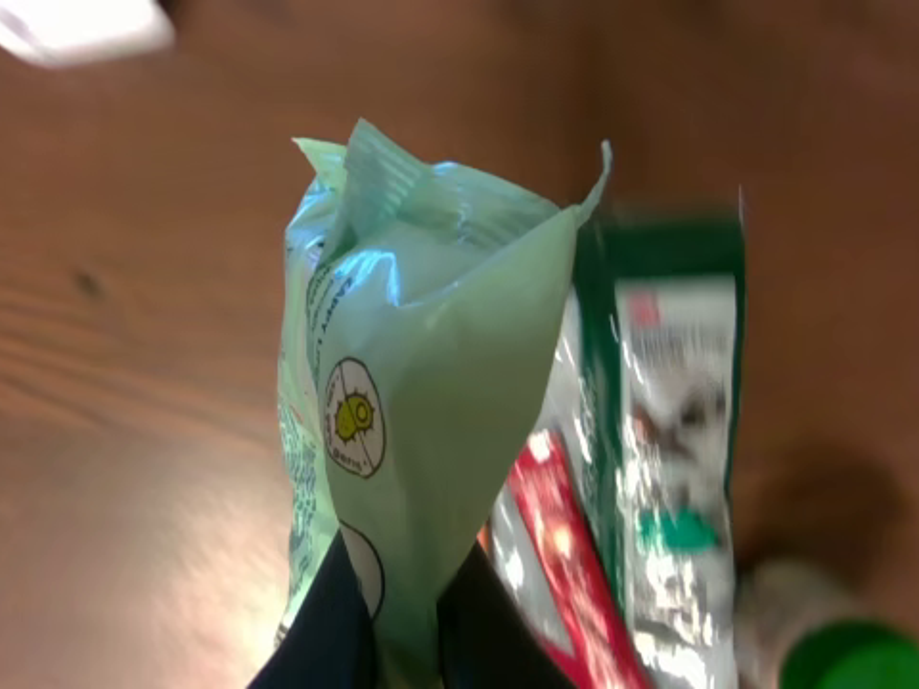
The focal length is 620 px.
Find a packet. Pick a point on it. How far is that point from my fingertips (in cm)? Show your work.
Where the fingertips would meet: at (389, 569), depth ≈ 9.5 cm
Packet: at (657, 266), depth ≈ 31.8 cm
Forward = object depth - fingertip depth = 31.8 - 9.5 = 22.3 cm
Right of the fingertips ≈ 13.7 cm
Down from the fingertips ≈ -7.3 cm
Straight-line distance = √(forward² + right² + down²) = √(22.3² + 13.7² + (-7.3)²) = 27.2 cm
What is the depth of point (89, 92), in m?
0.344
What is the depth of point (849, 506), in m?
0.330
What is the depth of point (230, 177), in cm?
34.1
